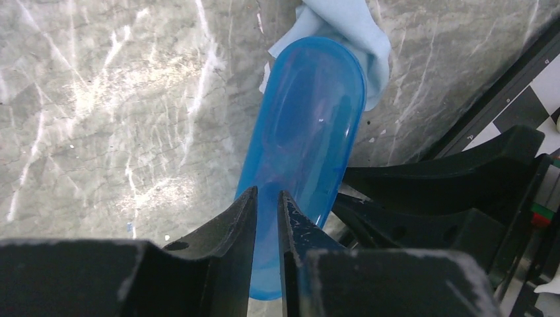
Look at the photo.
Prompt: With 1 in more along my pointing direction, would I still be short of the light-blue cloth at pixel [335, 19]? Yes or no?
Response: yes

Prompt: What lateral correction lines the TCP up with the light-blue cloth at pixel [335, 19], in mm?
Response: right: 38 mm

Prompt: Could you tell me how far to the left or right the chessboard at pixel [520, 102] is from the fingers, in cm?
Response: right: 18.2 cm

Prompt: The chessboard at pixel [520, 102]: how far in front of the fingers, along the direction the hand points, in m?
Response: 0.085 m

